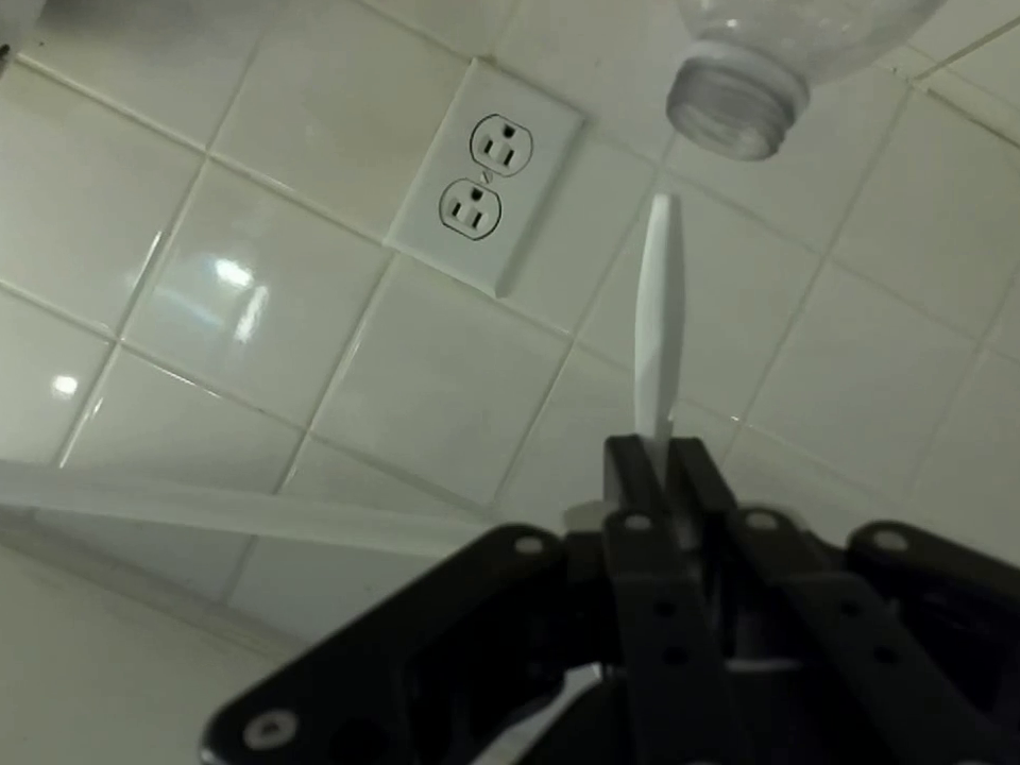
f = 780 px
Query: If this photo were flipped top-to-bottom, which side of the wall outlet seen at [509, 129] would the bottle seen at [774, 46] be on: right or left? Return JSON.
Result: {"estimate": "right"}
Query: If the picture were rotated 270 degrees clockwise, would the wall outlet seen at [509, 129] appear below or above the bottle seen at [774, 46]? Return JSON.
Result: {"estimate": "below"}
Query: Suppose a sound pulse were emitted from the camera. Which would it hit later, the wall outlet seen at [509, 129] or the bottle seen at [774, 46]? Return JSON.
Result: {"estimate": "the wall outlet"}
